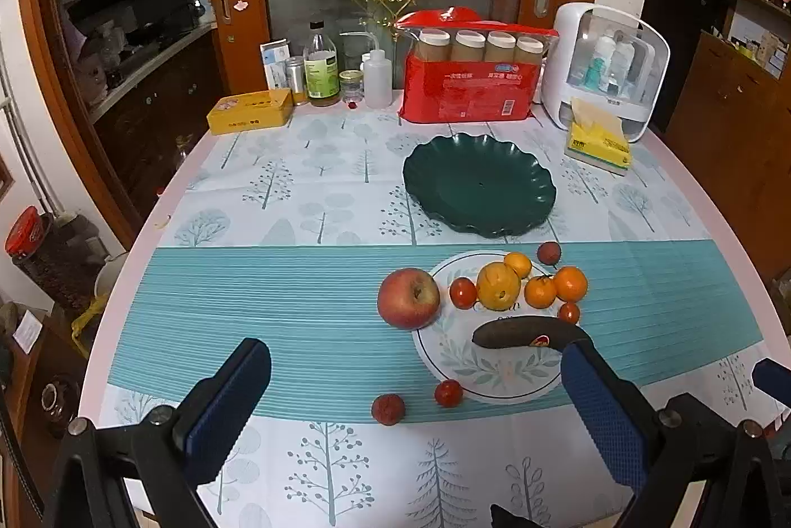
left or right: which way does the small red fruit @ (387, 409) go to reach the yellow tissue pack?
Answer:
right
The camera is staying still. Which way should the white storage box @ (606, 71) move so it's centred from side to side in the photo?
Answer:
left
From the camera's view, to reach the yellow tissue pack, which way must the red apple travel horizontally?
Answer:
right
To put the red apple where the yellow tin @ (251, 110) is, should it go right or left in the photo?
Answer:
left
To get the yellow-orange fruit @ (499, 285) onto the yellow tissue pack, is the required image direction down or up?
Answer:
up
